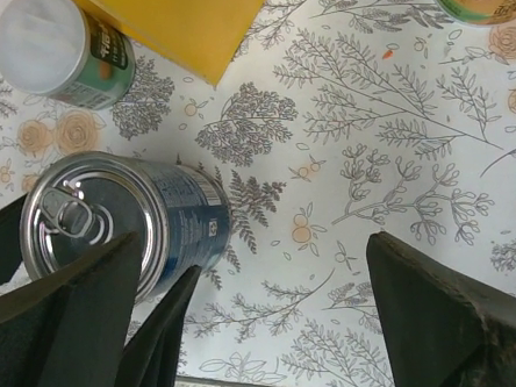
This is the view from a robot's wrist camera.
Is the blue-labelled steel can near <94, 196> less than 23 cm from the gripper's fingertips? Yes.
